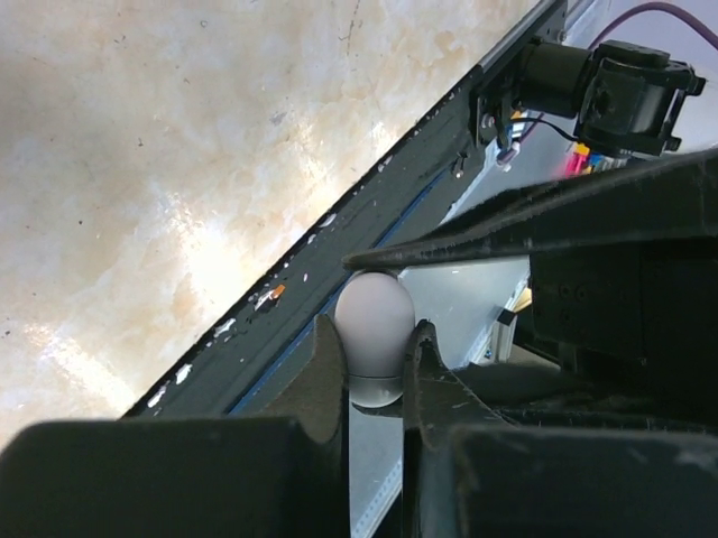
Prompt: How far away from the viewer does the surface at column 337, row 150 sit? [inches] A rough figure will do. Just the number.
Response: 11

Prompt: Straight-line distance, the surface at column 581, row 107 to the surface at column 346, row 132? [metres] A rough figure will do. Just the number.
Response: 0.26

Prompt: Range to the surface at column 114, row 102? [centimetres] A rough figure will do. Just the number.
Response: 18

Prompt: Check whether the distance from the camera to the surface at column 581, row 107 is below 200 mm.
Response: no

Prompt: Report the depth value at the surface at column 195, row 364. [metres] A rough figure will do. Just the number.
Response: 0.26

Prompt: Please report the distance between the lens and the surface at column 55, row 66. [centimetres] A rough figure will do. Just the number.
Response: 16

